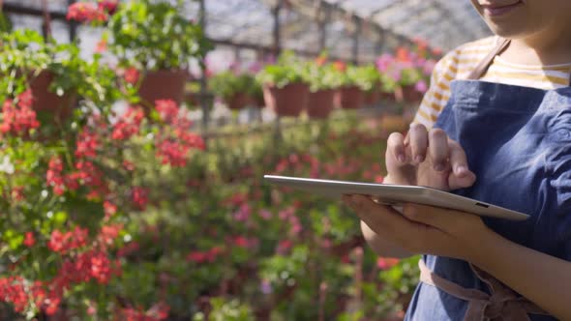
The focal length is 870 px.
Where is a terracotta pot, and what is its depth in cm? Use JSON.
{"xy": [163, 86], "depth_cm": 297.6}
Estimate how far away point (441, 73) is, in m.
1.709
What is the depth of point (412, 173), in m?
1.562
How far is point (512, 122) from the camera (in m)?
1.508
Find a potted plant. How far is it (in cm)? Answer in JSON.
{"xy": [285, 86], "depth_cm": 485.2}
